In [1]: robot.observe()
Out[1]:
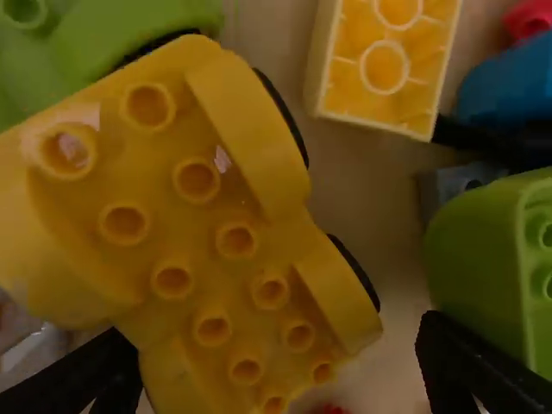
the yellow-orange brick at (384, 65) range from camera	90 mm
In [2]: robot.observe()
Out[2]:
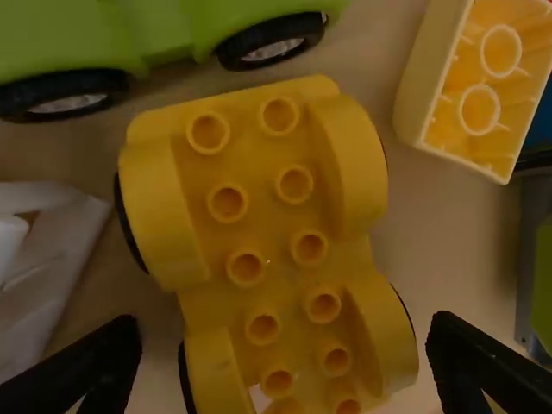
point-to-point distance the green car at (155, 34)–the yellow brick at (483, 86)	85 mm
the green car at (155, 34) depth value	70 mm
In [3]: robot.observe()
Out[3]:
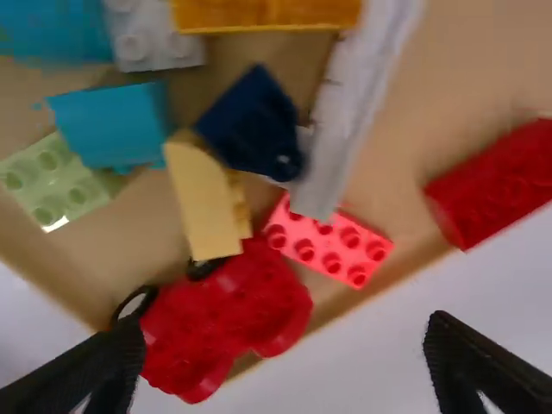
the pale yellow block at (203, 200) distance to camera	130 mm
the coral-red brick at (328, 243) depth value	167 mm
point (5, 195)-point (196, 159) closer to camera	point (196, 159)
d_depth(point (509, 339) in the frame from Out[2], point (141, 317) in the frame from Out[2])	31 mm
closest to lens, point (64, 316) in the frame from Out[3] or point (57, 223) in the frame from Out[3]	point (57, 223) in the frame from Out[3]
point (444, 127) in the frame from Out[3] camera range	163 mm
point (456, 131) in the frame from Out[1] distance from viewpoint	108 mm
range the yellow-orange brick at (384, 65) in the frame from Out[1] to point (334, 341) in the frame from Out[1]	71 mm
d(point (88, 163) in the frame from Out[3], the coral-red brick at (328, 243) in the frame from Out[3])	110 mm
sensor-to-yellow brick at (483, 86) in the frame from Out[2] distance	92 mm
